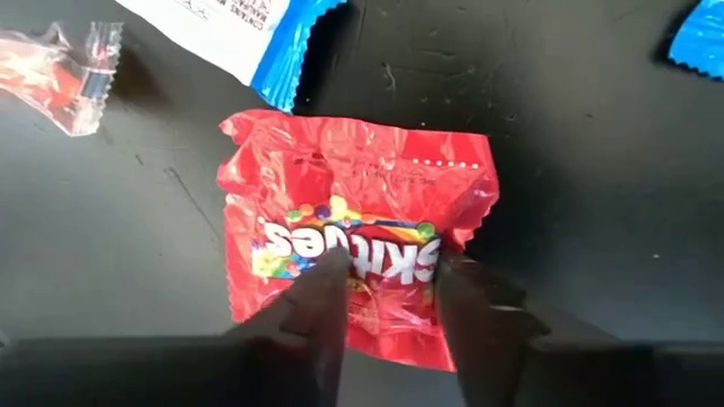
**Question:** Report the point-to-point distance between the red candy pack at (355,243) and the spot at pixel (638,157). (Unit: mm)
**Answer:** ~66 millimetres

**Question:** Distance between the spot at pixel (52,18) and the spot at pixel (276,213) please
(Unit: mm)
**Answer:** ~76 millimetres

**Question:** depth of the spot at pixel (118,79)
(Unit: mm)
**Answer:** ~96 millimetres

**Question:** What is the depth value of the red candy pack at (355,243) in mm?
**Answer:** ~91 millimetres

